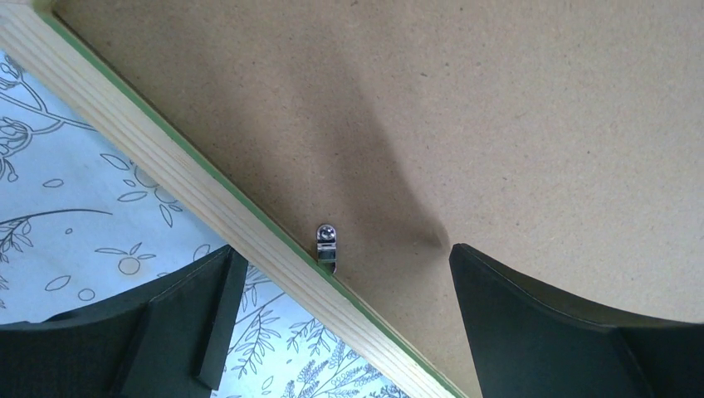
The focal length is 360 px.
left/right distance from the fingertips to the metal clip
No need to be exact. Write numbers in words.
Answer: left nine millimetres
